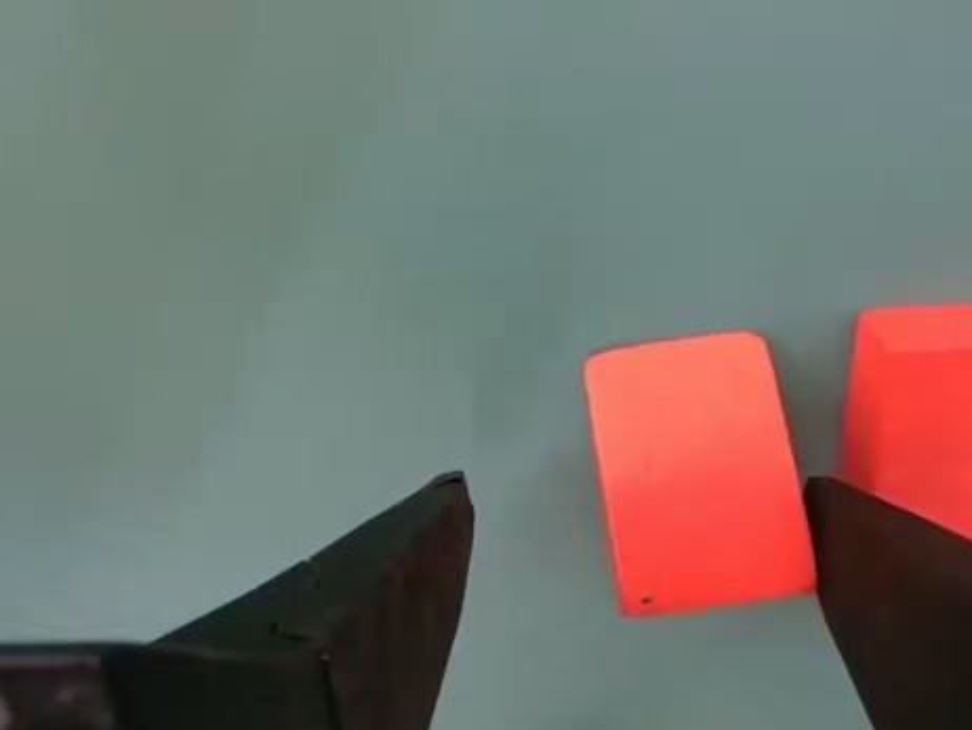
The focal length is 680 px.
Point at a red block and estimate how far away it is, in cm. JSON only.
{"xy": [701, 484], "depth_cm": 9.8}
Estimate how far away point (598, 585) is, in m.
0.14
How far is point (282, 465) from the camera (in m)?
0.12
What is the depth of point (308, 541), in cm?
12.7
